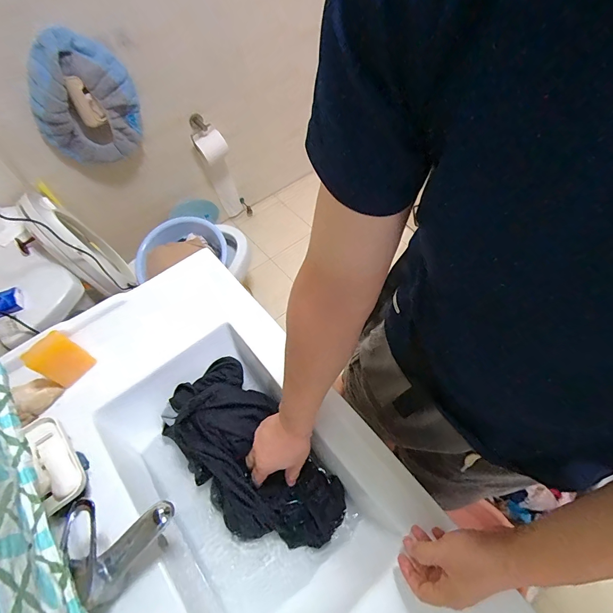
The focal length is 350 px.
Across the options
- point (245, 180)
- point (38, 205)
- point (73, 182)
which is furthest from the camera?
point (245, 180)

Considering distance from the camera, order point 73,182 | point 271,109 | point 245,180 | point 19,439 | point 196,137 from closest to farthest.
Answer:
point 19,439, point 73,182, point 196,137, point 271,109, point 245,180

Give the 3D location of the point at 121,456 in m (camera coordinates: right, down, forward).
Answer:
(-0.335, 0.272, 0.641)

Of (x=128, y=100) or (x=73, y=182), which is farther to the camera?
(x=73, y=182)

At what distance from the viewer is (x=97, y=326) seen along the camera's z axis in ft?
2.144

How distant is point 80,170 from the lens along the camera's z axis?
49.59 inches

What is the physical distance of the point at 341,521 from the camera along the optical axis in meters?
0.593

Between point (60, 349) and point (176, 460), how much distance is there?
11.26 inches

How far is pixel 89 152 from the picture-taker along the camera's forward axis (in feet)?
3.960

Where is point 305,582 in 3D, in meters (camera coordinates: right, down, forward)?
(-0.001, 0.430, 0.551)

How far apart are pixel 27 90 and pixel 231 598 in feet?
4.176

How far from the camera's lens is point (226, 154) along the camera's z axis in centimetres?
165.4

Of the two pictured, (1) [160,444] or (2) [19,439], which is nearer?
(2) [19,439]

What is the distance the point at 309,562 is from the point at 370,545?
0.334 feet

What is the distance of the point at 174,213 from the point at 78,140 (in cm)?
55.2

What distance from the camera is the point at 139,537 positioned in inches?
17.55

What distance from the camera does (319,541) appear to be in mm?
570

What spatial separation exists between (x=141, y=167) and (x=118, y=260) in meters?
0.458

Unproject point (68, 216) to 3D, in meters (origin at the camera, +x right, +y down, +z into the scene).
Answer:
(-0.651, -0.246, 0.969)

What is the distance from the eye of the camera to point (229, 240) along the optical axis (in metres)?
1.423

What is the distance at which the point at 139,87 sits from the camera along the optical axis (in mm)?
1147

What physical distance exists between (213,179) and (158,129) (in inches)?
15.69
